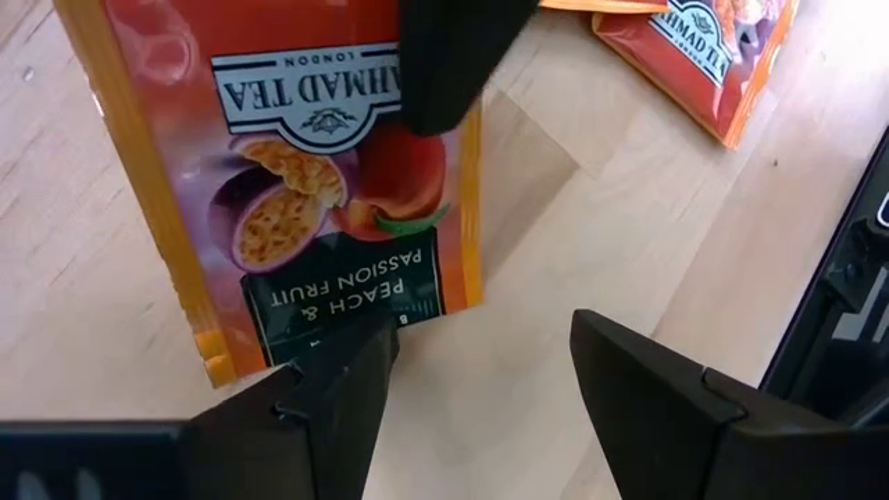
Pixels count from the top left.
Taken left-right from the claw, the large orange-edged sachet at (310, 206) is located 4 cm to the left.
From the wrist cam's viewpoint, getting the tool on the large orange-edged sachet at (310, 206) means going up.
